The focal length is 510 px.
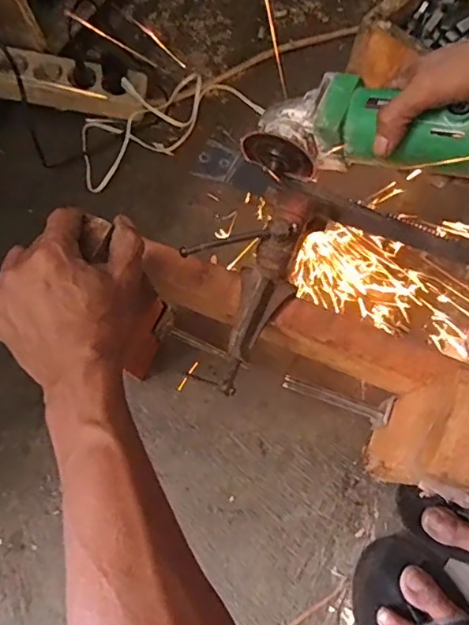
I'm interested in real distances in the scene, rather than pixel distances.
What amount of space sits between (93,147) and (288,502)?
1.727ft

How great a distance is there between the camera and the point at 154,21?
77.6cm

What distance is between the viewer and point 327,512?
0.567m

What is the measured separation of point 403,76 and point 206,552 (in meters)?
0.502

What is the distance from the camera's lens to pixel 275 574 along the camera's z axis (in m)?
0.552

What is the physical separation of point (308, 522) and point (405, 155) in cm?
39.6

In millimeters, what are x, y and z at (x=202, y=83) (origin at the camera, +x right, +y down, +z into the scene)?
(-47, -336, 734)

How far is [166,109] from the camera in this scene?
718mm

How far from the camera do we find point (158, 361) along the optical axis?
2.025 ft

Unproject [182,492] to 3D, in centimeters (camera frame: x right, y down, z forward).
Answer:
(-5.7, 20.0, 58.0)

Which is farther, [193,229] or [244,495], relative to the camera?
[193,229]

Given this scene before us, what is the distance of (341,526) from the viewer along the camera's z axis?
561mm

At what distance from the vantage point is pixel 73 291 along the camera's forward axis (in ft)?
1.080

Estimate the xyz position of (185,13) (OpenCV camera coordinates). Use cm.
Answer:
(-7.5, -46.5, 77.6)

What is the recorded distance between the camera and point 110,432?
0.976ft

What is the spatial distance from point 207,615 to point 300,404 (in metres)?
0.358

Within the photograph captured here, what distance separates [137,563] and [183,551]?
0.039 metres

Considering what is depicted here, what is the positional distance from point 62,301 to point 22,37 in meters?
0.511

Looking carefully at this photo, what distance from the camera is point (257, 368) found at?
2.003 ft

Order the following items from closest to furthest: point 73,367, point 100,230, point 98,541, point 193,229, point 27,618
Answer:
1. point 98,541
2. point 73,367
3. point 100,230
4. point 27,618
5. point 193,229

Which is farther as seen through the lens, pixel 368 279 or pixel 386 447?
pixel 368 279

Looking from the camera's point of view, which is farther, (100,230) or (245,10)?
(245,10)

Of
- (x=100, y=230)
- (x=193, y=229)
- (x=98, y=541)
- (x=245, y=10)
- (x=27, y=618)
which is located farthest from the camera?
(x=245, y=10)
